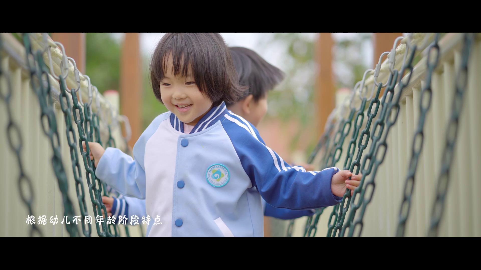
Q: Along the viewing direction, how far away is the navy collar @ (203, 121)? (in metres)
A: I'd estimate 1.43 meters.
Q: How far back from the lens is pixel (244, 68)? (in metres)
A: The depth is 1.85 meters.
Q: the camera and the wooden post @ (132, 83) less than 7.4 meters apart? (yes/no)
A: Yes
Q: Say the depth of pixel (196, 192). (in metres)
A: Around 1.35 meters.
